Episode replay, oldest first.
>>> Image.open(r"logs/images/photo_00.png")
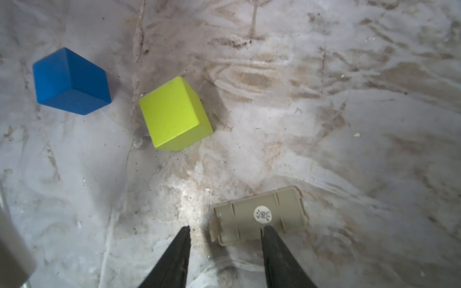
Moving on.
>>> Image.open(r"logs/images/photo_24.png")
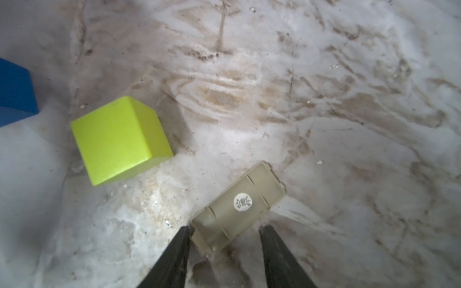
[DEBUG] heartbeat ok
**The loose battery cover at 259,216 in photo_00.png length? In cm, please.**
I make the loose battery cover at 259,216 in photo_00.png about 6.1 cm.

